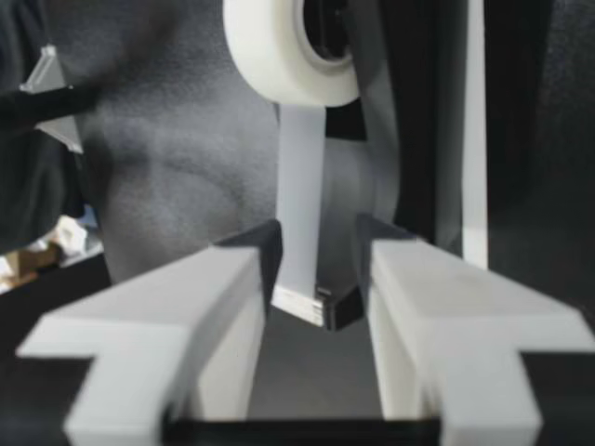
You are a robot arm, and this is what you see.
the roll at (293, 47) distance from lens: 16 cm.
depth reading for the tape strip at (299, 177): 18 cm.
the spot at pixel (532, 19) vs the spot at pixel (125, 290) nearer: The spot at pixel (125, 290).
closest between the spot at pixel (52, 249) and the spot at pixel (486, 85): The spot at pixel (486, 85).
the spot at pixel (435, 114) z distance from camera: 18 cm.
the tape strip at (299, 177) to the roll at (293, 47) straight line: 4 cm.
